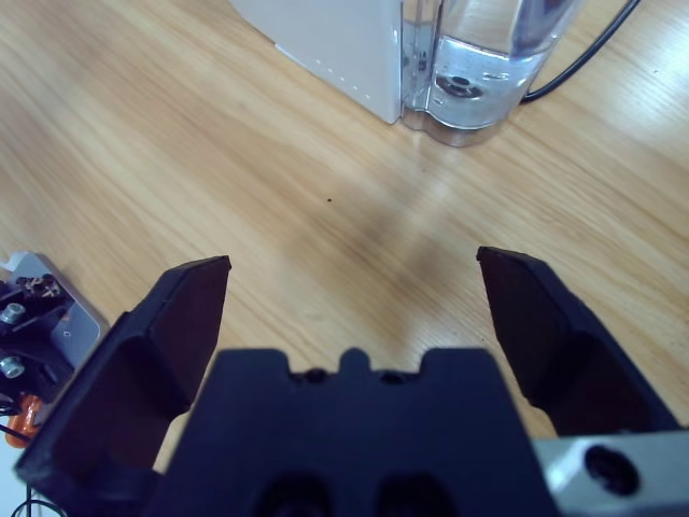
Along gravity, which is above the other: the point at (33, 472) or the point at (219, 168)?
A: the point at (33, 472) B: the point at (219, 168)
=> A
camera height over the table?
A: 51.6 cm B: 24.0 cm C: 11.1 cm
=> B
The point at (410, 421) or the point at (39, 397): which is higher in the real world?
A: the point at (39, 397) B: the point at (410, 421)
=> B
